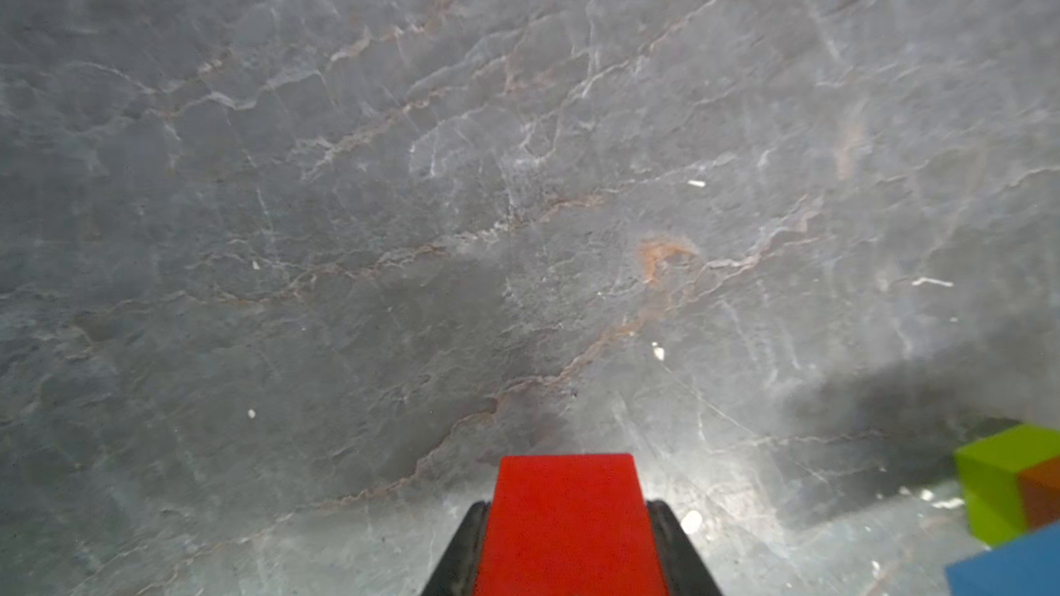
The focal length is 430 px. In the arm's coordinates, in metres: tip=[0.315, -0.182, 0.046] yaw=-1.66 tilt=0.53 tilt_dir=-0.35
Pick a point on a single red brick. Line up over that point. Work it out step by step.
Single red brick: at (566, 572)
Spot straight below the gripper: (566, 538)
Offset right in the picture ≈ -0.004 m
Offset up in the picture ≈ 0.007 m, after correcting for the viewing angle (in raw pixels, the point is below the landing spot)
Picture right, in the arm's axes = (cos(yaw), sin(yaw)) = (cos(-1.66), sin(-1.66)) = (-0.089, -0.996)
Picture up, in the arm's axes = (-sin(yaw), cos(yaw)) = (0.996, -0.089)
Move = offset right · picture right + offset up · picture up = -0.004 · (-0.089, -0.996) + 0.007 · (0.996, -0.089) = (0.007, 0.003) m
New position = tip + move = (0.315, -0.182) + (0.007, 0.003) = (0.322, -0.179) m
Distance to move = √(0.007² + 0.003²) = 0.008 m
Lined up before the move (within 0.02 m)? 0.008 < 0.02, so yes
